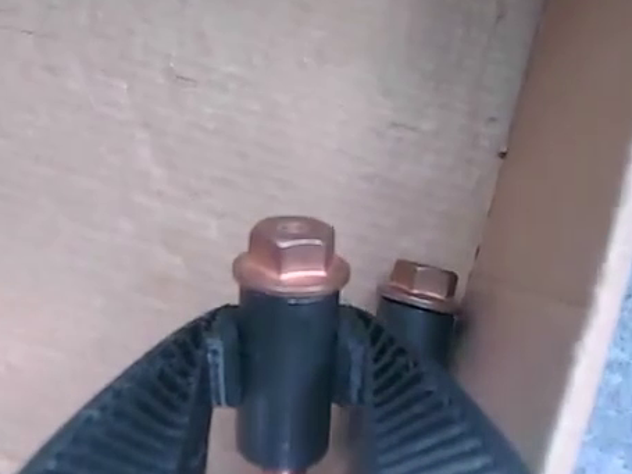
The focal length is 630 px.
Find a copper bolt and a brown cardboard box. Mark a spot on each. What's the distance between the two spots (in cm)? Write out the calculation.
Copper bolt: at (417, 284), depth: about 14.7 cm
Brown cardboard box: at (142, 64), depth: about 16.6 cm
Offset in the image plane: about 8.9 cm
Depth offset = 16.6 - 14.7 = 1.9 cm
Total distance = sqrt(offset in the image plane^2 + depth offset^2) = sqrt(8.9^2 + 1.9^2) = 9.1 cm
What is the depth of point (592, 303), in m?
0.096
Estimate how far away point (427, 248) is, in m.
0.162
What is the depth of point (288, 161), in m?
0.164
